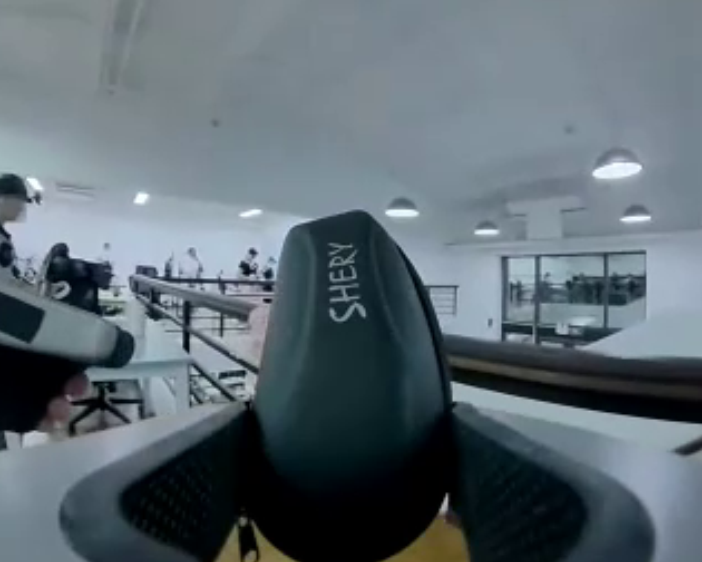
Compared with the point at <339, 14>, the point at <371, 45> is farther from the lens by thirty-seven centimetres.
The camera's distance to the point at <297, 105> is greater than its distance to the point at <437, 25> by one hundred twenty-seven centimetres.
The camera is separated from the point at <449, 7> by two hundred twenty-seven centimetres.
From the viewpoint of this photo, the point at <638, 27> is one hundred ninety-four centimetres away.
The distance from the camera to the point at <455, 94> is three hundred forty-three centimetres.
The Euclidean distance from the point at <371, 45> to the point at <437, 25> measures sixty-eight centimetres.
